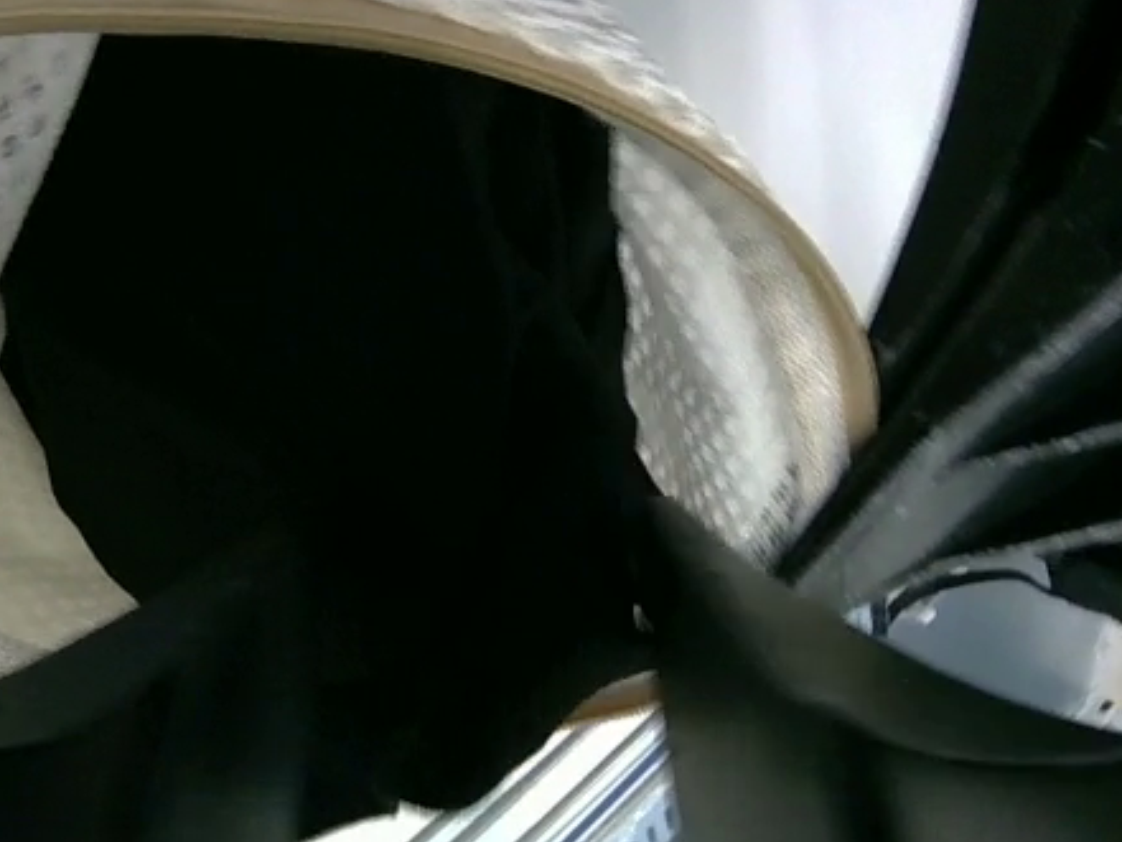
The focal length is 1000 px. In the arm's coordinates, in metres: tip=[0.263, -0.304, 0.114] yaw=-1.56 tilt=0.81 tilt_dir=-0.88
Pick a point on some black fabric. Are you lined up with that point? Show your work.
Black fabric: at (316, 291)
Going straight down, the gripper lands at: (479, 523)
Offset right in the picture ≈ -0.021 m
Offset up in the picture ≈ 0.038 m
Picture right, in the arm's axes = (cos(yaw), sin(yaw)) = (cos(-1.56), sin(-1.56)) = (0.011, -1.000)
Picture up, in the arm's axes = (-sin(yaw), cos(yaw)) = (1.000, 0.011)
Move = offset right × picture right + offset up × picture up = -0.021 × (0.011, -1.000) + 0.038 × (1.000, 0.011) = (0.038, 0.021) m
Goal = tip + move = (0.263, -0.304) + (0.038, 0.021) = (0.301, -0.283) m
Distance to move = √(0.038² + 0.021²) = 0.043 m
Lined up (within 0.02 m)? 0.043 ≥ 0.02, so no
